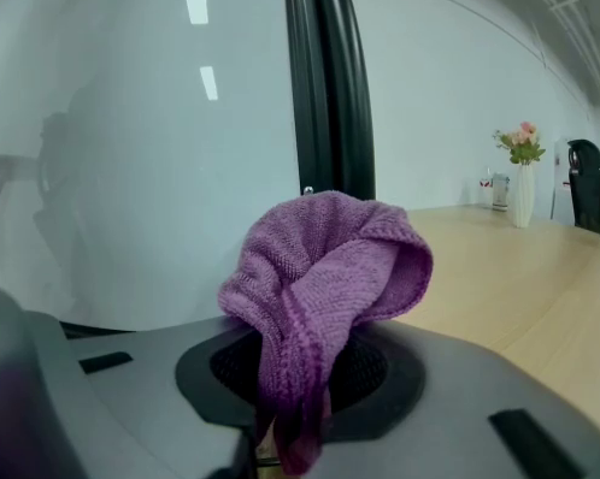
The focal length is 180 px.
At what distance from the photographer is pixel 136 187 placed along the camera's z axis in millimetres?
404

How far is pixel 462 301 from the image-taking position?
21.5cm

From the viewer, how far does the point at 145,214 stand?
1.410 feet

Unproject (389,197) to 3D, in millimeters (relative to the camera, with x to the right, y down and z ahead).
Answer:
(390, -176, 725)

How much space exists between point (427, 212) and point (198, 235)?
2.854ft

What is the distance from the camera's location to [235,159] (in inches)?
17.53

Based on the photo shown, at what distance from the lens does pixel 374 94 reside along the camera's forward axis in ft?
1.964

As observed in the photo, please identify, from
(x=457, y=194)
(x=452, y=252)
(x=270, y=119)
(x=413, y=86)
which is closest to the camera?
(x=452, y=252)

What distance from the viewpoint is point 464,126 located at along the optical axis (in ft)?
2.085

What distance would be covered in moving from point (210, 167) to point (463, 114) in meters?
1.197

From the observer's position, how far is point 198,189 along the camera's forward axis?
0.444 metres

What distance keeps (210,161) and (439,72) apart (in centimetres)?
113.8

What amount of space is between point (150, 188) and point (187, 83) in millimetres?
313

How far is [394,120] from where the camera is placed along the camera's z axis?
0.638 metres

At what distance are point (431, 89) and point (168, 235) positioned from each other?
4.078ft

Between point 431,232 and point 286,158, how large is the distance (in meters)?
0.483

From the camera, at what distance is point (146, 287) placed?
444 mm

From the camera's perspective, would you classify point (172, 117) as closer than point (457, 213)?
Yes

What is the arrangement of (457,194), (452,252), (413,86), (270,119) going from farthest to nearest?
(457,194) > (413,86) > (270,119) > (452,252)

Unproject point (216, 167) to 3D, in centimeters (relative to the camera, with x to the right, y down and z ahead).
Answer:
(-22.6, -18.8, 44.1)

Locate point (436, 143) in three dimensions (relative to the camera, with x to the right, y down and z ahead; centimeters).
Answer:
(65.0, -44.0, 66.3)

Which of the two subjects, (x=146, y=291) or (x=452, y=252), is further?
(x=146, y=291)

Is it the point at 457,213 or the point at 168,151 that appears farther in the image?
the point at 457,213
